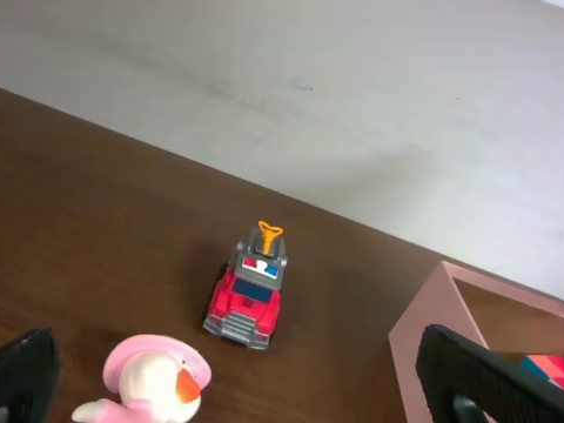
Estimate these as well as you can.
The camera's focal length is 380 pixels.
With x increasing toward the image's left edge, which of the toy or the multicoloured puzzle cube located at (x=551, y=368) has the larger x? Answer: the toy
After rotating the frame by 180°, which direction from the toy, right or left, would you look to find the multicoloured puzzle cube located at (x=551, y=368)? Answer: left
